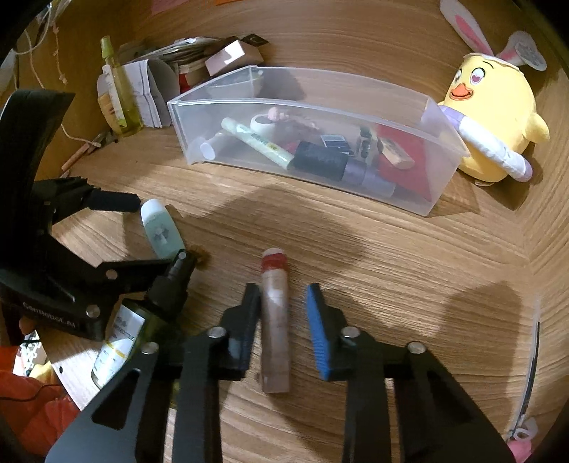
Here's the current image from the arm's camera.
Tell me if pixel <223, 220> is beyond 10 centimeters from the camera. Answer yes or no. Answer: yes
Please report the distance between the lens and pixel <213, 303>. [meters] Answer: Close to 0.129 meters.
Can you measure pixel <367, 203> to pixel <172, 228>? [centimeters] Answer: Somewhere around 16.0 centimeters.
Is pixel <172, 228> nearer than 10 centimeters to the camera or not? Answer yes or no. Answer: no
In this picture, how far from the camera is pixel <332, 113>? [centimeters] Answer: I'd estimate 12.9 centimeters.
